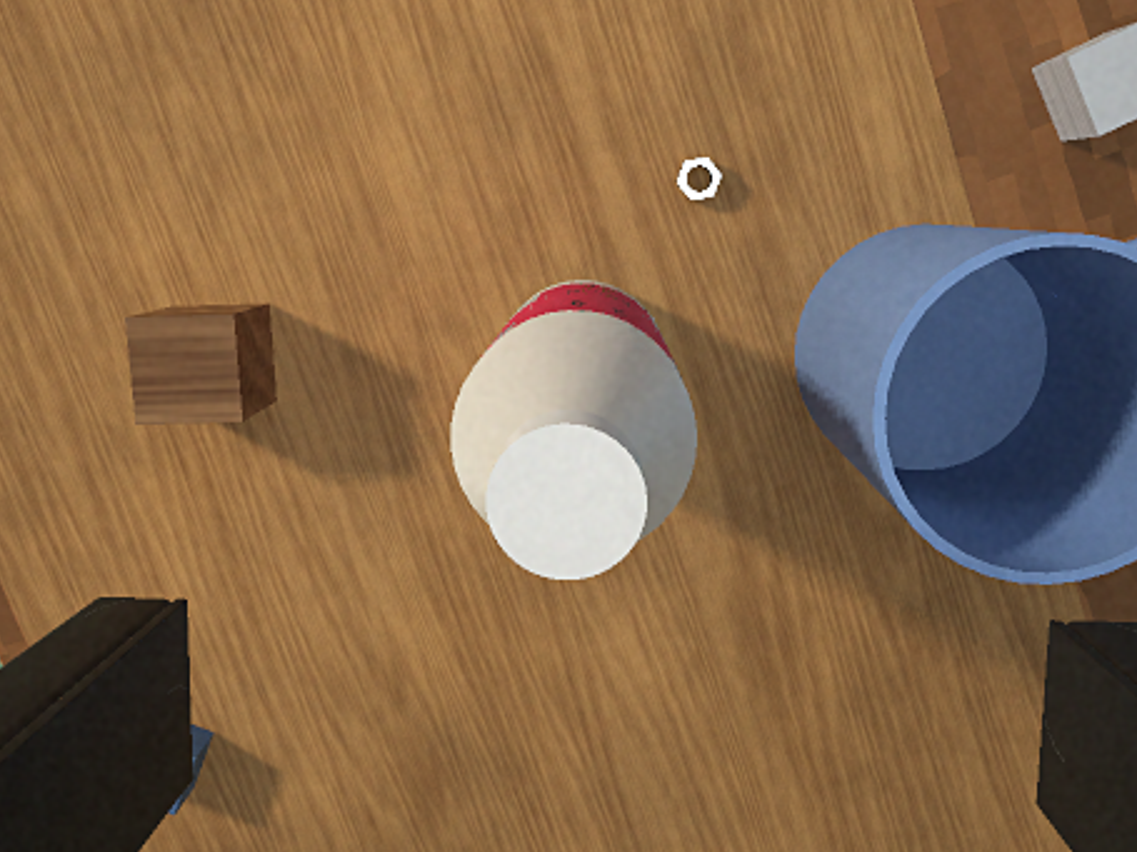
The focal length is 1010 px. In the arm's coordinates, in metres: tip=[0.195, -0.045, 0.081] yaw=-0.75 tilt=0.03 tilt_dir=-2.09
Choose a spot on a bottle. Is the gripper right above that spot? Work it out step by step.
Bottle: at (573, 458)
Spot straight below the gripper: (607, 497)
Gap right in the image: about -0.005 m
Gap up in the image: about 0.007 m
Image right, in the arm's axes = (cos(yaw), sin(yaw)) = (cos(-0.75), sin(-0.75)) = (0.732, -0.682)
Image up, in the arm's axes = (-sin(yaw), cos(yaw)) = (0.682, 0.732)
Move = gap right * image right + gap up * image up = -0.005 * (0.732, -0.682) + 0.007 * (0.682, 0.732) = (0.001, 0.009) m
New position = tip + move = (0.195, -0.045) + (0.001, 0.009) = (0.196, -0.036) m
Length of the move = sqrt(0.001^2 + 0.009^2) = 0.009 m
Lined up (within 0.02 m)? 0.009 < 0.02, so yes
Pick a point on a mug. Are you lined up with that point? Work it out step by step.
Mug: at (1030, 386)
Spot straight below the gripper: (607, 497)
Gap right in the image: about 0.146 m
Gap up in the image: about -0.005 m (measured in the arm's xy plane; from this camera angle, the point appears above the landing spot)
Image right, in the arm's axes = (cos(yaw), sin(yaw)) = (cos(-0.75), sin(-0.75)) = (0.732, -0.682)
Image up, in the arm's axes = (-sin(yaw), cos(yaw)) = (0.682, 0.732)
Move = gap right * image right + gap up * image up = 0.146 * (0.732, -0.682) + (-0.005) * (0.682, 0.732) = (0.103, -0.103) m
New position = tip + move = (0.195, -0.045) + (0.103, -0.103) = (0.298, -0.148) m
Length of the move = sqrt(0.103^2 + (-0.103)^2) = 0.146 m
Lined up (within 0.02 m)? 0.146 >= 0.02, so no
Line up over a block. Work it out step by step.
Block: at (201, 363)
Spot straight below the gripper: (607, 497)
Gap right in the image: about -0.127 m
Gap up in the image: about 0.002 m
Image right, in the arm's axes = (cos(yaw), sin(yaw)) = (cos(-0.75), sin(-0.75)) = (0.732, -0.682)
Image up, in the arm's axes = (-sin(yaw), cos(yaw)) = (0.682, 0.732)
Move = gap right * image right + gap up * image up = -0.127 * (0.732, -0.682) + 0.002 * (0.682, 0.732) = (-0.092, 0.088) m
New position = tip + move = (0.195, -0.045) + (-0.092, 0.088) = (0.103, 0.043) m
Length of the move = sqrt((-0.092)^2 + 0.088^2) = 0.127 m
Lined up already (within 0.02 m)? 0.127 >= 0.02, so no
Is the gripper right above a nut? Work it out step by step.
Nut: at (713, 178)
Spot straight below the gripper: (607, 497)
Gap right in the image: about 0.035 m
Gap up in the image: about 0.062 m
Image right, in the arm's axes = (cos(yaw), sin(yaw)) = (cos(-0.75), sin(-0.75)) = (0.732, -0.682)
Image up, in the arm's axes = (-sin(yaw), cos(yaw)) = (0.682, 0.732)
Move = gap right * image right + gap up * image up = 0.035 * (0.732, -0.682) + 0.062 * (0.682, 0.732) = (0.068, 0.022) m
New position = tip + move = (0.195, -0.045) + (0.068, 0.022) = (0.263, -0.023) m
Length of the move = sqrt(0.068^2 + 0.022^2) = 0.071 m
Lined up (within 0.02 m)? 0.071 >= 0.02, so no
